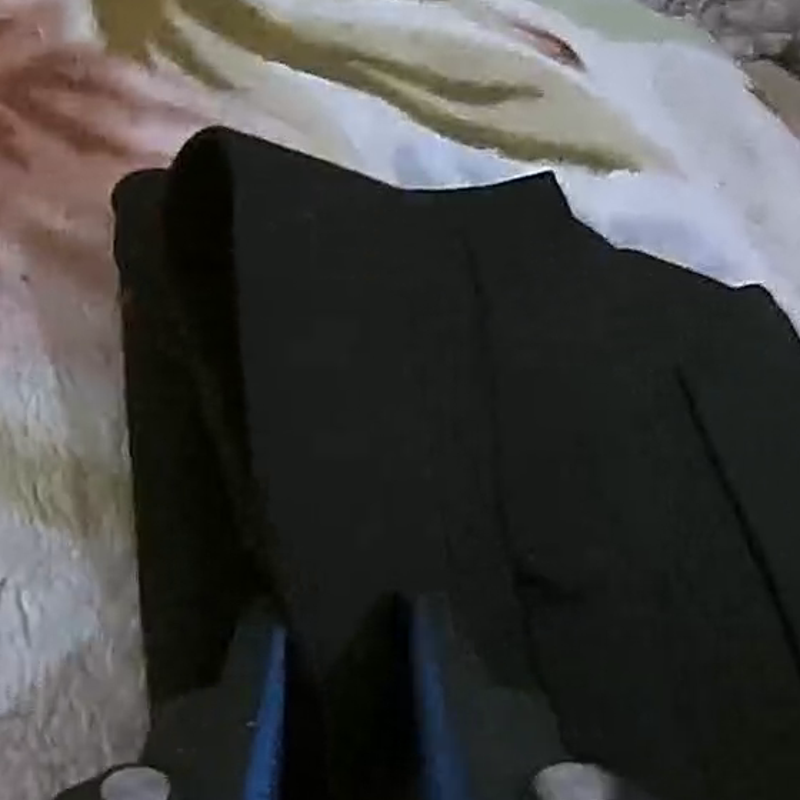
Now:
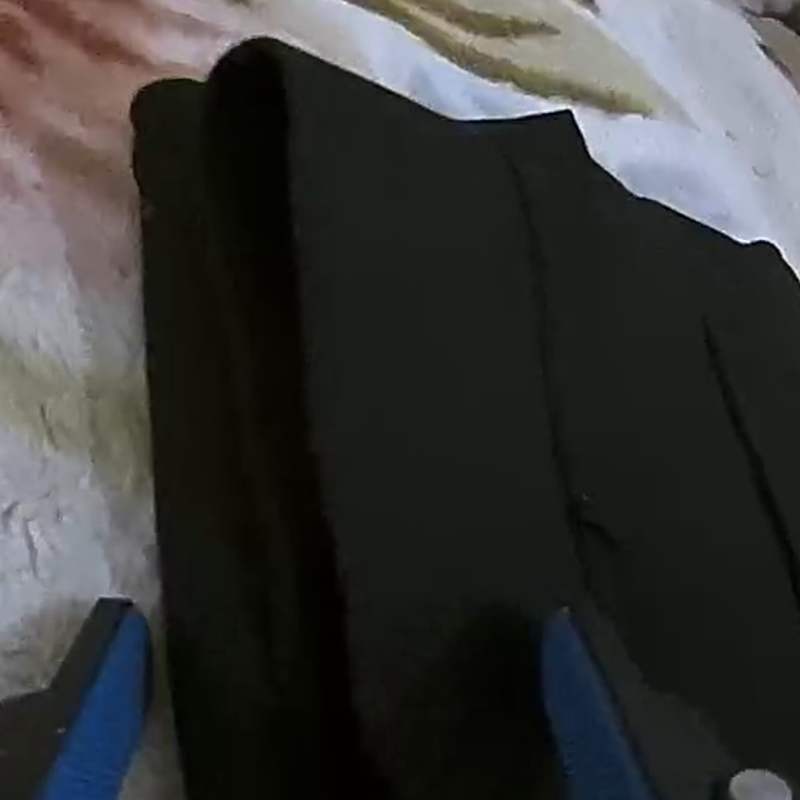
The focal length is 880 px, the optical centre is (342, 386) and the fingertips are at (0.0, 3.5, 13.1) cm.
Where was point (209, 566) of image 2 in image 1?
[184, 630]
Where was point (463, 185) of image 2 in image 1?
[402, 250]
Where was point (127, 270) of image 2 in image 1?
[112, 354]
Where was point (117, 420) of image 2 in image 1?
[106, 496]
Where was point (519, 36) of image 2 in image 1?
[501, 101]
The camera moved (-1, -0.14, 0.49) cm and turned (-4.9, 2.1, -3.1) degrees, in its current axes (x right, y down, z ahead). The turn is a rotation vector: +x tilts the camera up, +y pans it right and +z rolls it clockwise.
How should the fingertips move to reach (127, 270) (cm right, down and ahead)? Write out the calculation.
In image 1: (112, 354)
Lens distortion: small
With the camera's turn undone = (112, 354) rotated by (4.9, -2.1, 3.1) degrees = (80, 264)
Disparity in x = 80 - 127 = -47 px
Pixels from centre = 80 - 342 = -262 px
Depth = (focal length · move right - pixels from centre · move ahead) / disparity = (880 · (-1) - (-262) · 0.49) / (-47) = (-880 - (-128.38)) / (-47) = -751.62 / (-47) = 16.0 cm
Right of the camera = (x - centre x) · depth / focal length = (127 - 342) · 16.0 / 880 = -3.9 cm
Down from the camera = (y - centre y) · depth / focal length = (270 - 386) · 16.0 / 880 = -2.1 cm
From the fingertips = (right, down, depth) - fingertips = (-3.9, -2.1, 16.0) - (0.0, 3.5, 13.1) = (-3.9, -5.6, 2.9) cm
Between the fingers? no
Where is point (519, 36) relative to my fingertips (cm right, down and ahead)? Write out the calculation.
In image 1: (501, 101)
Lens distortion: too large to triangulate
Estimated depth ≈ 29.8 cm
Right of the camera ≈ 6.4 cm
Down from the camera ≈ -12.8 cm
From the fingertips = (right, down, depth) - fingertips = (6.4, -12.8, 29.8) - (0.0, 3.5, 13.1) = (6.4, -16.3, 16.7) cm
Between the fingers? no
